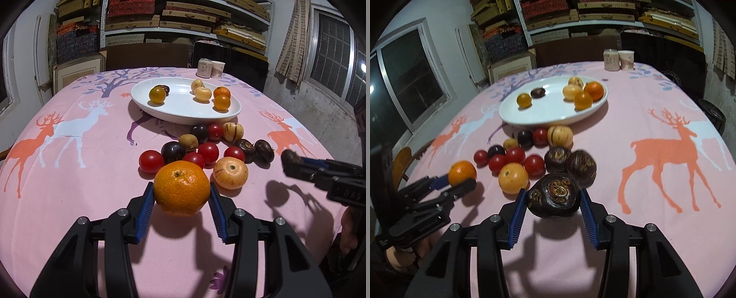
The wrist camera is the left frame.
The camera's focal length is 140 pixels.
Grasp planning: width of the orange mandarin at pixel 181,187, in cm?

I'd say 4.4 cm.

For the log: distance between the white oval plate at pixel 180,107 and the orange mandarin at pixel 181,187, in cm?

Roughly 23.7 cm in a straight line.

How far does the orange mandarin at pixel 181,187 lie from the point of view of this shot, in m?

The orange mandarin at pixel 181,187 sits about 0.097 m away.

